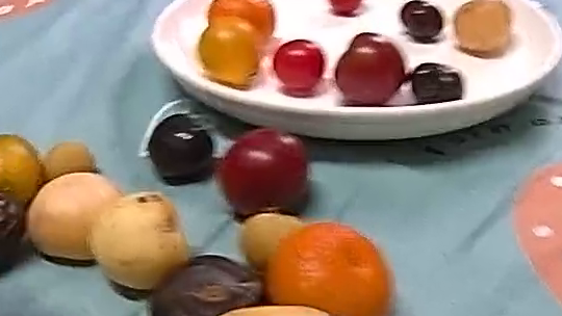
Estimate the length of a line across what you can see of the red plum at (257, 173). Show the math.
Physical span ≈ 4.0 cm
Opposite edges: (216, 177), (309, 169)
Span in the image = √((309 - 216)² + (177 - 169)²) = 93 px
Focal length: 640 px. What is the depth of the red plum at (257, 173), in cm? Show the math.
Distance = focal length · physical span / span in the image = 640 · 4.0 / 93 = 27.5 cm
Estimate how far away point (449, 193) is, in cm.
29.0
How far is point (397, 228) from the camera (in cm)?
27.3
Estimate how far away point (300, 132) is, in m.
0.31
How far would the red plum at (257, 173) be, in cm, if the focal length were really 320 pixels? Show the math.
Distance = focal length · physical span / span in the image = 320 · 4.0 / 93 = 13.8 cm
